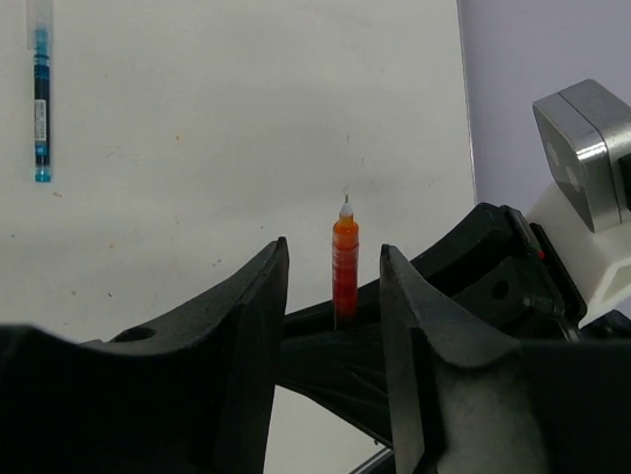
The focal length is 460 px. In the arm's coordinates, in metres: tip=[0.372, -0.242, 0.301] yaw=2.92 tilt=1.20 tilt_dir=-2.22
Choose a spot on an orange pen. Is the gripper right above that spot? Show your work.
Orange pen: at (345, 242)
Going straight down, the gripper lands at: (76, 252)
Gap right in the image: about 0.009 m
Gap up in the image: about 0.004 m
Image right, in the arm's axes = (cos(yaw), sin(yaw)) = (cos(2.92), sin(2.92)) = (-0.976, 0.220)
Image up, in the arm's axes = (-sin(yaw), cos(yaw)) = (-0.220, -0.976)
Move = gap right * image right + gap up * image up = 0.009 * (-0.976, 0.220) + 0.004 * (-0.220, -0.976) = (-0.010, -0.002) m
New position = tip + move = (0.372, -0.242) + (-0.010, -0.002) = (0.362, -0.244) m
Length of the move = sqrt((-0.010)^2 + (-0.002)^2) = 0.010 m
Lined up (within 0.02 m)? 0.010 < 0.02, so yes
